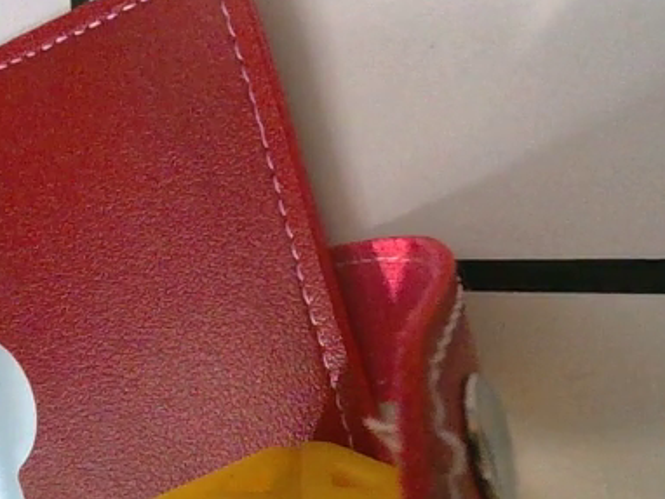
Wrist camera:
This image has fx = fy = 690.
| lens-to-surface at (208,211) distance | 9.1 cm. |
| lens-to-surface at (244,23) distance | 8.8 cm. |
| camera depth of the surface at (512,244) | 8.5 cm. |
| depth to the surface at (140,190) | 9.5 cm. |
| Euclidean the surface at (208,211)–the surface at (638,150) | 5.3 cm. |
